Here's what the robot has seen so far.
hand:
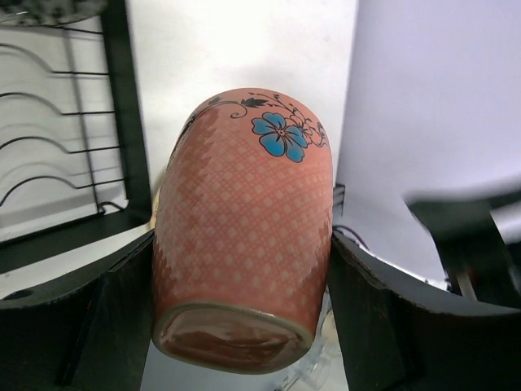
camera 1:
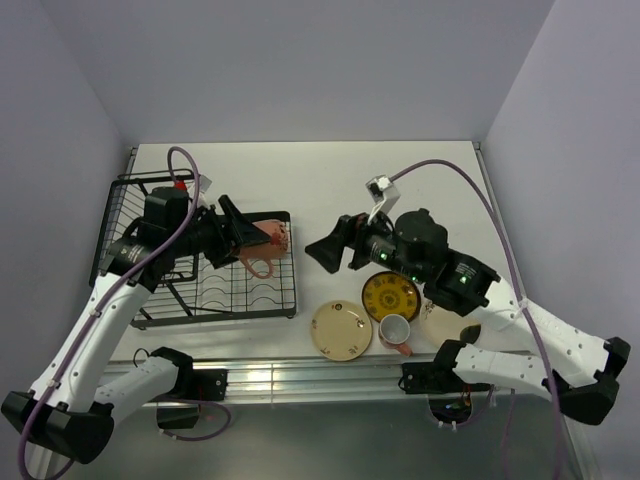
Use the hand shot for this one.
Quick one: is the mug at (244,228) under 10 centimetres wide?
yes
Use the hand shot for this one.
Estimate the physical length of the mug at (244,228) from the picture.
11.6 centimetres
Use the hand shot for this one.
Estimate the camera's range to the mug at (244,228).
9.7 centimetres
